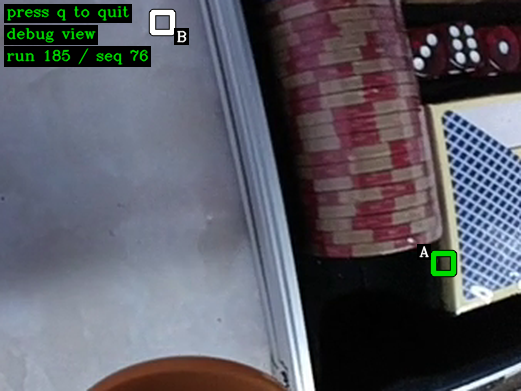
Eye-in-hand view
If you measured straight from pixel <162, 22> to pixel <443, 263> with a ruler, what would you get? 112 millimeters
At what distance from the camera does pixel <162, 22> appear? 159 millimeters
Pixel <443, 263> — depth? 162 millimeters
